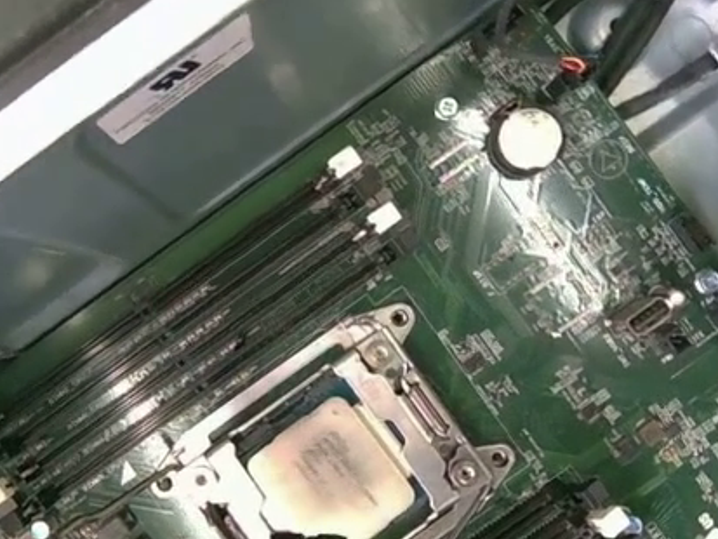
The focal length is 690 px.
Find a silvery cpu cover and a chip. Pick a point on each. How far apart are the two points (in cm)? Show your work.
Silvery cpu cover: at (411, 383), depth: about 21.8 cm
Chip: at (331, 466), depth: about 21.6 cm
Gap across the image: about 3.6 cm
Depth gap = 21.8 - 21.6 = 0.2 cm
Distance = sqrt(gap across the image^2 + depth gap^2) = sqrt(3.6^2 + 0.2^2) = 3.6 cm
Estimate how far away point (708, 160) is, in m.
0.234
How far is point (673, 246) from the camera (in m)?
0.221
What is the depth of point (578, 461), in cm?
22.2
